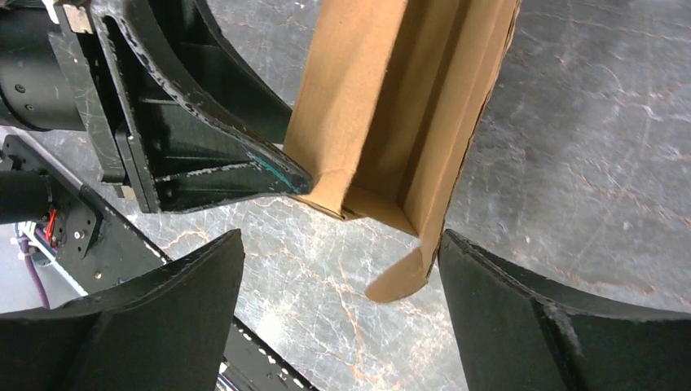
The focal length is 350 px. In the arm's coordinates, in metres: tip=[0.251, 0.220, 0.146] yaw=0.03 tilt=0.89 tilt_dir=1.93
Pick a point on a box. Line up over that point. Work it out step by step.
Box: at (402, 69)
Going straight down, the gripper lands at: (402, 210)
Offset right in the image: about -0.001 m
Offset up in the image: about 0.103 m
Image right, in the arm's axes = (cos(yaw), sin(yaw)) = (cos(0.03), sin(0.03)) = (1.000, 0.030)
Image up, in the arm's axes = (-sin(yaw), cos(yaw)) = (-0.030, 1.000)
Move = offset right * image right + offset up * image up = -0.001 * (1.000, 0.030) + 0.103 * (-0.030, 1.000) = (-0.004, 0.103) m
Goal = tip + move = (0.251, 0.220) + (-0.004, 0.103) = (0.247, 0.323) m
Distance to move = sqrt((-0.004)^2 + 0.103^2) = 0.103 m
Already lined up (within 0.02 m)? 0.103 >= 0.02, so no
